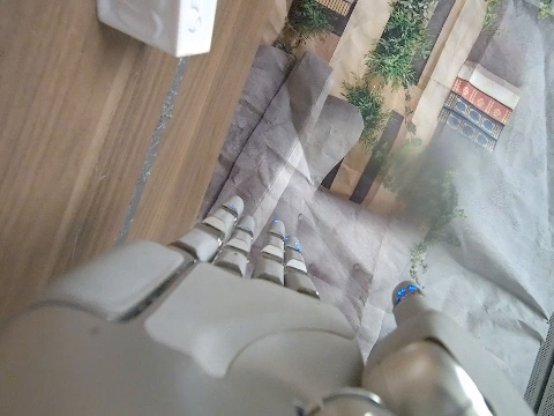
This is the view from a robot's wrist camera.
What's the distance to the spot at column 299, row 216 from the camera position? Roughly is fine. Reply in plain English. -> The depth is 55 centimeters.
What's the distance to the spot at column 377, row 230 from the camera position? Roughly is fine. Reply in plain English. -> The depth is 57 centimeters.
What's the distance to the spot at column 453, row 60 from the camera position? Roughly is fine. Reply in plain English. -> The depth is 54 centimeters.
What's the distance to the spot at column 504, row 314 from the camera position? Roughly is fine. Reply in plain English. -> The depth is 56 centimeters.
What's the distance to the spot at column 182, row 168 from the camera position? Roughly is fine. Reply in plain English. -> The depth is 39 centimeters.
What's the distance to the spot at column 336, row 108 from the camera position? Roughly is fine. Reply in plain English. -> The depth is 54 centimeters.
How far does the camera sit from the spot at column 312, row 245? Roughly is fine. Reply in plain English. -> Roughly 55 centimeters from the viewpoint.
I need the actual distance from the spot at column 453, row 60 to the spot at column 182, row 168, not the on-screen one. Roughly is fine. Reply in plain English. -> Best guess: 59 centimeters.
